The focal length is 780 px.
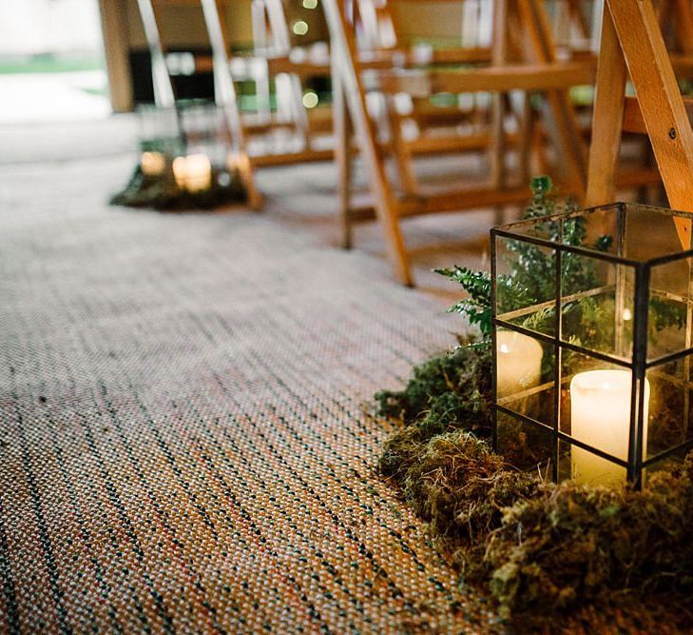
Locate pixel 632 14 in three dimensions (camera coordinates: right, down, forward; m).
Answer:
(0.39, -0.41, 1.07)

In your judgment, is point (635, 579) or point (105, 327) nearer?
point (635, 579)

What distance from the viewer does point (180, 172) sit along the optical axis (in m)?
3.12

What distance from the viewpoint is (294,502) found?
1.07 metres

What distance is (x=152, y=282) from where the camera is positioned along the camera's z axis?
215 centimetres

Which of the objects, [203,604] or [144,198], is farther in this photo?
[144,198]

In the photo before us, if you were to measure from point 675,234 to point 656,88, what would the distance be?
0.20 m

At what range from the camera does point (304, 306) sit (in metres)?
1.90

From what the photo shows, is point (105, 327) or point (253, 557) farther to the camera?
point (105, 327)

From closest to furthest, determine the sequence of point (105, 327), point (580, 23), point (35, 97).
point (105, 327) → point (580, 23) → point (35, 97)

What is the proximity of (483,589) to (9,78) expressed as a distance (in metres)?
8.66

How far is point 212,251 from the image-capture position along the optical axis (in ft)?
8.05

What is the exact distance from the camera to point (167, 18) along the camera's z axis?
611 cm

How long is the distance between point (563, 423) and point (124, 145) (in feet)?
14.8

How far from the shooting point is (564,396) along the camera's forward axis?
1030 millimetres

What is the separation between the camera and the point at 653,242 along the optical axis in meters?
1.21

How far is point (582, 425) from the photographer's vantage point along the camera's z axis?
37.5 inches

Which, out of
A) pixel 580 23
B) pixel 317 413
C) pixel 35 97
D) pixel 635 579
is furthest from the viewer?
pixel 35 97

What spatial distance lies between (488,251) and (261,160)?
1.15 m

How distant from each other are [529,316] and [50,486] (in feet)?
2.34

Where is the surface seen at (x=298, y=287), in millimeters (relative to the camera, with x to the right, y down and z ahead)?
(-128, -80, 2061)

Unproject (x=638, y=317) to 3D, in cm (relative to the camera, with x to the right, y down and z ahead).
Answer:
(30, 0, 81)

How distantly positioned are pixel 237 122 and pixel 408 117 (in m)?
1.03
